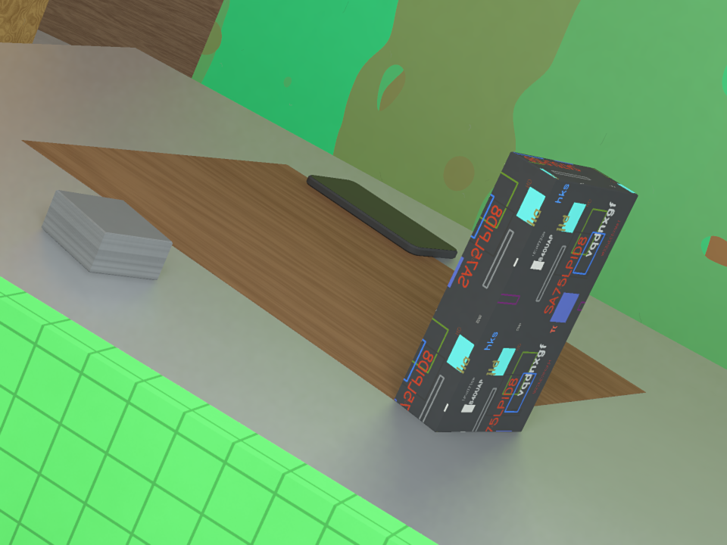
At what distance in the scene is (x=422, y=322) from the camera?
138.0cm

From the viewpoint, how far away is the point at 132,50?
1846mm

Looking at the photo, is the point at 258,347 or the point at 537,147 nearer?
the point at 258,347

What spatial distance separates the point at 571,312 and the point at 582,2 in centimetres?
72.4

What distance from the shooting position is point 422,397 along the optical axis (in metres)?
1.169

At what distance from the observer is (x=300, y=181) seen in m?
1.631

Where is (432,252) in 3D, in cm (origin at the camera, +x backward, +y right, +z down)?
(-157.0, 6.1, -1.8)

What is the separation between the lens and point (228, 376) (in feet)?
3.602

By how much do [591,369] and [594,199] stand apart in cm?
33.4

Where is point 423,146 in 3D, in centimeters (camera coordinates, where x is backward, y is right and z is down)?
(-193.5, 6.6, -13.8)

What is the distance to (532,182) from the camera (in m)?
1.123

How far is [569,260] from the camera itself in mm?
1167

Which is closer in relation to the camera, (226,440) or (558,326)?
(226,440)

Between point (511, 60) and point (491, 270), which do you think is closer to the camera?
point (491, 270)

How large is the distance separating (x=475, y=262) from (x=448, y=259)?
1.469 feet

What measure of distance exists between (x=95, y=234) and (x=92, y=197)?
0.058 meters

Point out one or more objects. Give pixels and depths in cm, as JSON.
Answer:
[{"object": "phone", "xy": [382, 217], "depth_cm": 159.9}, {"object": "block", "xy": [106, 235], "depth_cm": 115.9}]

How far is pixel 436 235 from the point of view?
162.1cm
